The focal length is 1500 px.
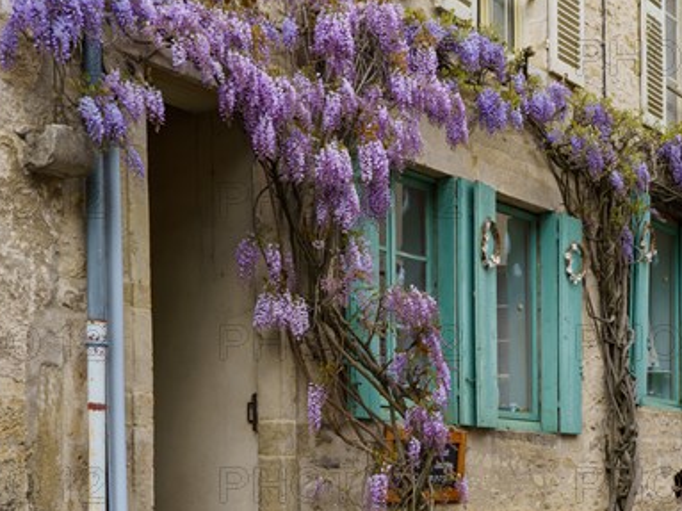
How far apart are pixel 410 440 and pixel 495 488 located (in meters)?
1.26

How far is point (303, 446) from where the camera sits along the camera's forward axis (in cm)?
678

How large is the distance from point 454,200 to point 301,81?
1.59 m

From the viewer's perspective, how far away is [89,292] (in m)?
5.57

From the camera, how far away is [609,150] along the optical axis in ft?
30.9

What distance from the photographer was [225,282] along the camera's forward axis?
6.89 m

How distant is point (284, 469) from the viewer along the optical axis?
21.7ft

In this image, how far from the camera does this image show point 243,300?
6.79 metres

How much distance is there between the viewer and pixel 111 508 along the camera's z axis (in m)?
5.54

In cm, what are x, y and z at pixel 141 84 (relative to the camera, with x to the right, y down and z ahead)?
(-76, -65, 575)

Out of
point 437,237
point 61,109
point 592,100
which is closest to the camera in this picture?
point 61,109

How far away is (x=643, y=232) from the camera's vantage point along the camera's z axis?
10.2 m

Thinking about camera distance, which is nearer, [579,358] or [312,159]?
[312,159]

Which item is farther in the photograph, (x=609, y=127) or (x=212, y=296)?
(x=609, y=127)

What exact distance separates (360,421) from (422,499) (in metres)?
0.51

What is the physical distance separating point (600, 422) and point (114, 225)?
4.75m

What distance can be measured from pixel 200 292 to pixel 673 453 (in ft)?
16.3

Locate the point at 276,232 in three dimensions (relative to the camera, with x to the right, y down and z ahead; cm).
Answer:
(-29, -10, 676)

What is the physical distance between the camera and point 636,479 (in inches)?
384

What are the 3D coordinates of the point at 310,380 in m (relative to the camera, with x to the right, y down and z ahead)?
(-0.14, 0.56, 6.80)

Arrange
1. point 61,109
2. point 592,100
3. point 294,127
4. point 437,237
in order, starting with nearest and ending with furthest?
point 61,109, point 294,127, point 437,237, point 592,100

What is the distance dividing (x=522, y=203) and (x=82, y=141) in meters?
3.90

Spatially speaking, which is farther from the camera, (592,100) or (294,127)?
(592,100)
